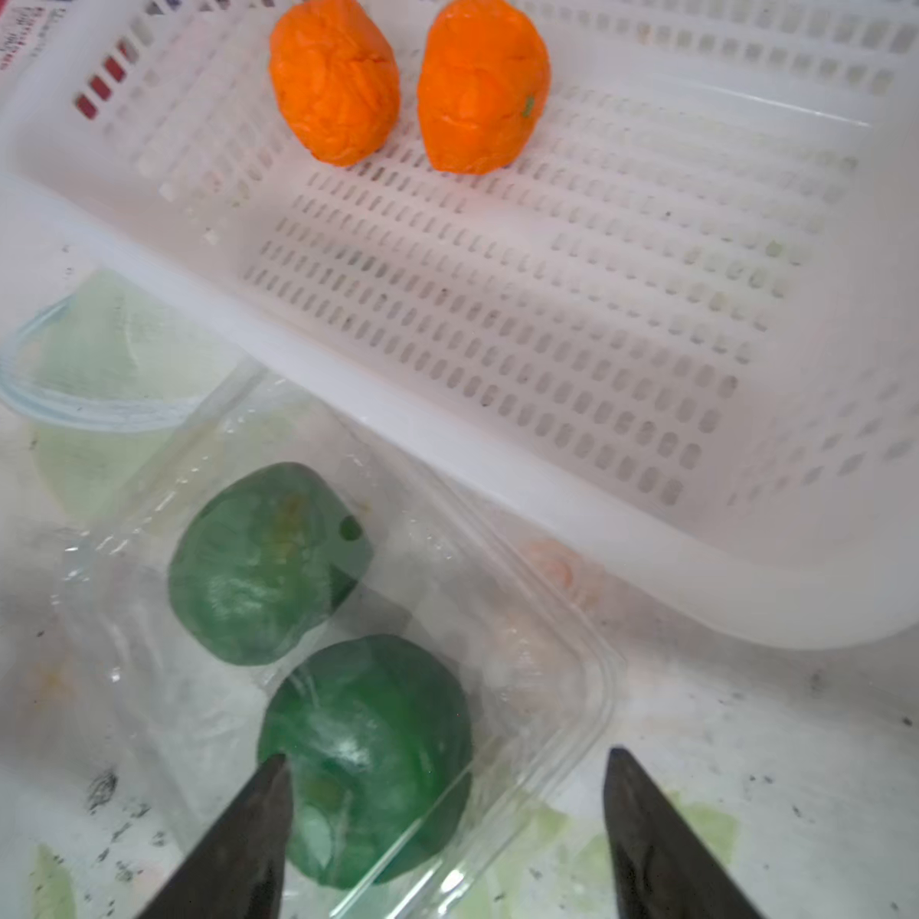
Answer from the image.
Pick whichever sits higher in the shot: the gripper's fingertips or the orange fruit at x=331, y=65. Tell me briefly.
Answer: The orange fruit at x=331, y=65 is higher in the shot.
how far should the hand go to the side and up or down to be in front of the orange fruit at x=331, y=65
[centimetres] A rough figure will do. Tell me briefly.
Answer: Just 6 centimeters to the left and 15 centimeters up.
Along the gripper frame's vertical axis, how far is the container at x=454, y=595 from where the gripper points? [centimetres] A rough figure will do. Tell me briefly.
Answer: You'd move 5 centimeters down.
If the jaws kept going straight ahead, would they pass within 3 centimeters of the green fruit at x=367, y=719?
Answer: nope
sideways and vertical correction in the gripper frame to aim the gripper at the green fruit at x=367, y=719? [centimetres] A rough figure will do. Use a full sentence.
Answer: It's 3 centimeters to the left and 5 centimeters down in the gripper's frame.
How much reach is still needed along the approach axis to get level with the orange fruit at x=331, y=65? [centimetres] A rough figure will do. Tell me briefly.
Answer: Still 25 centimeters.
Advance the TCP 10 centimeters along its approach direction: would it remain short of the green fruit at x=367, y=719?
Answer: nope
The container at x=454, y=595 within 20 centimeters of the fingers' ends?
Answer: yep
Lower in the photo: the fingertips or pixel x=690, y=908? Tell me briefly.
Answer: In the photo, pixel x=690, y=908 appears lower than the fingertips.
